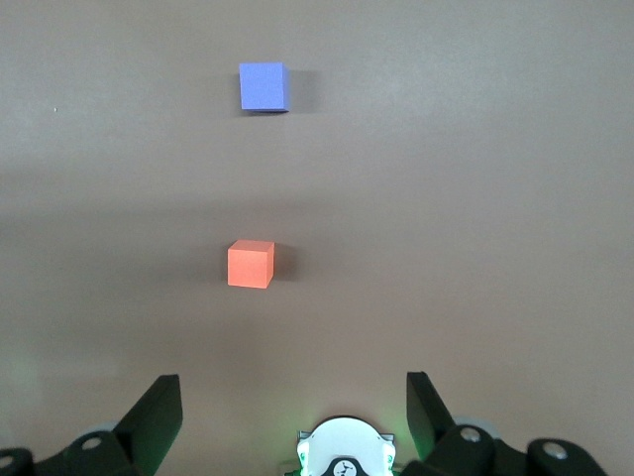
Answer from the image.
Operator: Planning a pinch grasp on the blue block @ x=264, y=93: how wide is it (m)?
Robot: approx. 0.066 m
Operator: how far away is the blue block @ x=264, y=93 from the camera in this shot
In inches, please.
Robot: approx. 20.8 in
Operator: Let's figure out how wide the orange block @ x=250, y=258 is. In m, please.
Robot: approx. 0.070 m
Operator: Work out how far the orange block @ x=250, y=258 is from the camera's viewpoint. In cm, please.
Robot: approx. 59.7 cm
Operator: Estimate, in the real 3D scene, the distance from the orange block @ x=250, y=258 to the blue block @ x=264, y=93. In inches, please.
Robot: approx. 9.6 in
